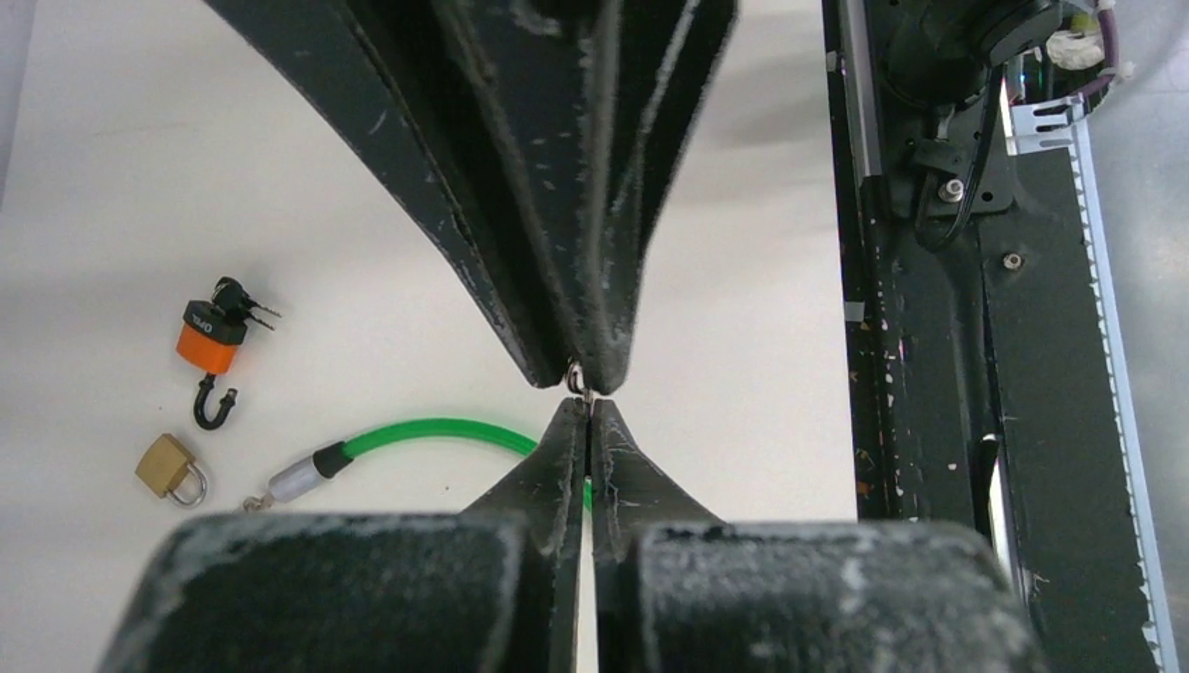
<question>What width must the gripper clear to close on the brass padlock located at (167, 466) in centimetres?</question>
<answer>Roughly 3.9 centimetres.</answer>
<question>Give me the range from the camera to the brass padlock located at (167, 466). Report lengths in centimetres.</question>
<answer>Roughly 44.2 centimetres.</answer>
